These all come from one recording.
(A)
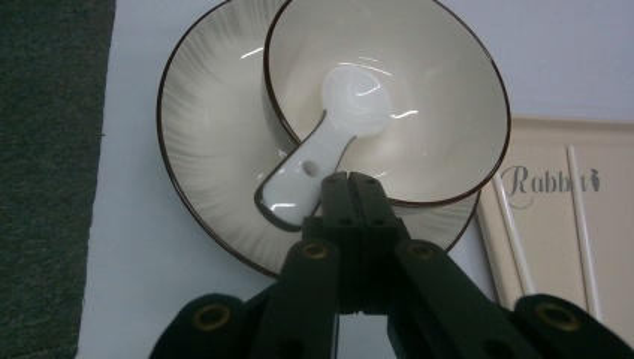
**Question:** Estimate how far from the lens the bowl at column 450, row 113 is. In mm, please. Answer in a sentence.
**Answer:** Its depth is about 174 mm.

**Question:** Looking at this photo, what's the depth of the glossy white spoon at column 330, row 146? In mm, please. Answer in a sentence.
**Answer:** It's 122 mm away.

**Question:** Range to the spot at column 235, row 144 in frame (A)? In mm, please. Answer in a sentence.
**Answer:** The camera is 190 mm from the spot at column 235, row 144 in frame (A).

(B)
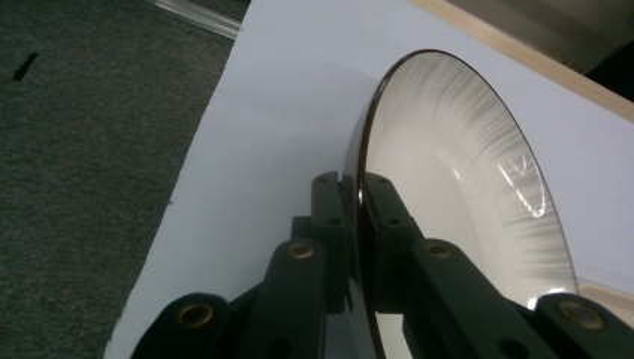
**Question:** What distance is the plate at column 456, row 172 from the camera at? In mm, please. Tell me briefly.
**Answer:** 193 mm, roughly.

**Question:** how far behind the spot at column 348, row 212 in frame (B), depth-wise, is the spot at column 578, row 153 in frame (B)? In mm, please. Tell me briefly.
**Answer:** By about 216 mm.

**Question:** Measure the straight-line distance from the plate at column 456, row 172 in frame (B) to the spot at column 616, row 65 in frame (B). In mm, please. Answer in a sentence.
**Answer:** I'd say 1441 mm.

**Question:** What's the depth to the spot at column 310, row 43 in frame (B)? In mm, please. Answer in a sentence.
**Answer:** It's roughly 226 mm from the lens.

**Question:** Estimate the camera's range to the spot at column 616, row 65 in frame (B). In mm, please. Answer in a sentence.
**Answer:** The depth is 1157 mm.

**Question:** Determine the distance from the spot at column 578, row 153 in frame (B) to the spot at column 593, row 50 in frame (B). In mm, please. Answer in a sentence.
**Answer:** That's roughly 1716 mm.

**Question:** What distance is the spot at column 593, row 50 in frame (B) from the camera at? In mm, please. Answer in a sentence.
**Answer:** The camera is 1522 mm from the spot at column 593, row 50 in frame (B).

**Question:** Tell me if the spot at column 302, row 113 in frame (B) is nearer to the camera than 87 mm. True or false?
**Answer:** False.

